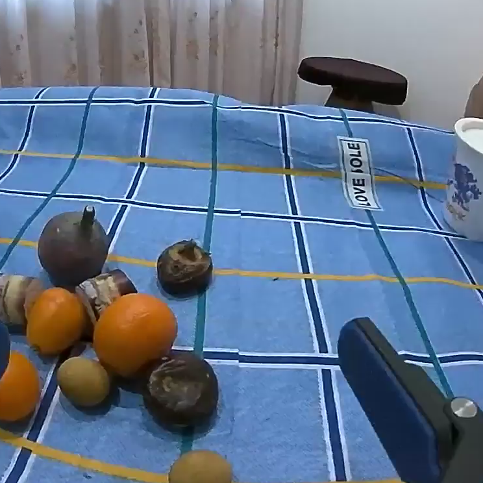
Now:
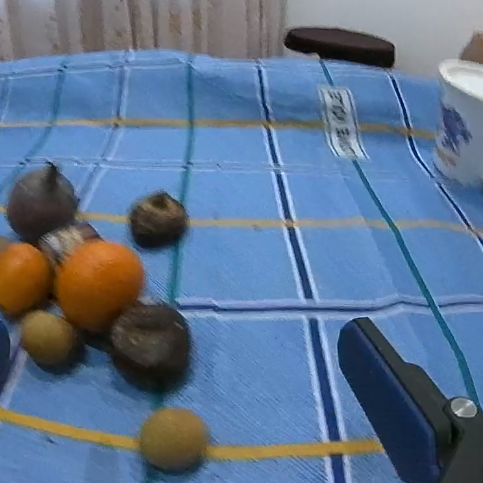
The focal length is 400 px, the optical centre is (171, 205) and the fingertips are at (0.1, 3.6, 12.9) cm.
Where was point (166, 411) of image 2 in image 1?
[194, 452]
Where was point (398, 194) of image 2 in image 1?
[409, 248]
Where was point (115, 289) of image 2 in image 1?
[149, 339]
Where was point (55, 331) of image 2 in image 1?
[91, 375]
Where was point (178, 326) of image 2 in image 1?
[208, 376]
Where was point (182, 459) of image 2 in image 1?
out of view
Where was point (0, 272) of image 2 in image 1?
[36, 314]
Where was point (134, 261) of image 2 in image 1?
[167, 313]
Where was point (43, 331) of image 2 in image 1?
[79, 374]
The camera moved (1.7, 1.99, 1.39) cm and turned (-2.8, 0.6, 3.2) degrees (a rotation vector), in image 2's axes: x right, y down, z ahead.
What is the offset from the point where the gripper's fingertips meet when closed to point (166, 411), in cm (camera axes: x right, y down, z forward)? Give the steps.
In image 1: (194, 452)
Lens distortion: too large to triangulate
Depth ≈ 14.0 cm
Right of the camera ≈ -0.2 cm
Down from the camera ≈ 8.0 cm
From the fingertips = (right, down, depth) - fingertips = (-0.2, 8.0, 14.0) - (0.1, 3.6, 12.9) = (-0.3, 4.4, 1.1) cm
Between the fingers? no
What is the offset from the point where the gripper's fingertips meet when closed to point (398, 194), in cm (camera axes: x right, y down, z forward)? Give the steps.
In image 1: (409, 248)
Lens distortion: too large to triangulate
Depth ≈ 28.9 cm
Right of the camera ≈ 18.6 cm
Down from the camera ≈ -0.9 cm
From the fingertips = (right, down, depth) - fingertips = (18.6, -0.9, 28.9) - (0.1, 3.6, 12.9) = (18.5, -4.5, 16.0) cm
Between the fingers? no
